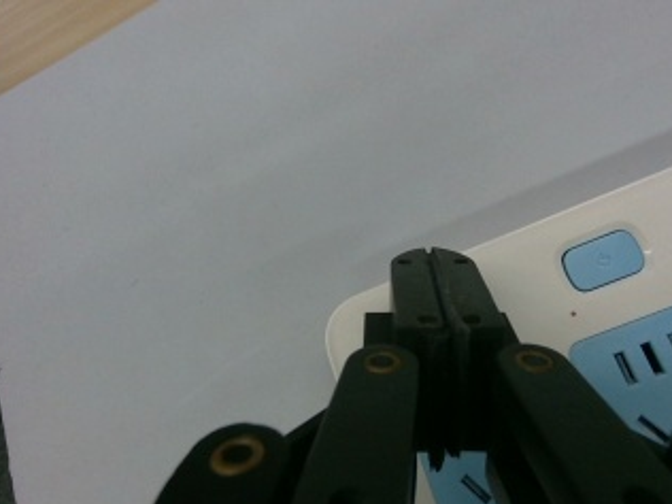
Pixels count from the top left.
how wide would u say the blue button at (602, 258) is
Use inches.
0.4
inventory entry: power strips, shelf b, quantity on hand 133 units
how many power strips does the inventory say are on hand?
133 units
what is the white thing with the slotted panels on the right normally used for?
it's used to plug in several electrical devices at once.
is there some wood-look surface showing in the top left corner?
yes, there is
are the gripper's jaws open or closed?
closed
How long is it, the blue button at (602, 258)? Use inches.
0.7
